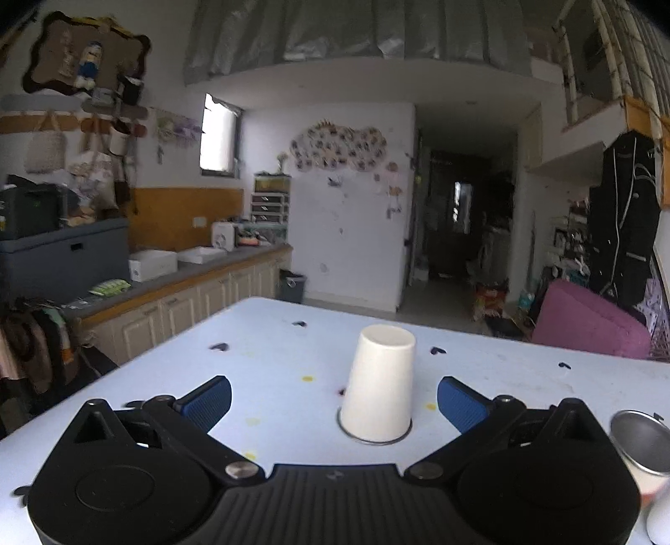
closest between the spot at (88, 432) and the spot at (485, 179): the spot at (88, 432)
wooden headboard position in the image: not in this picture
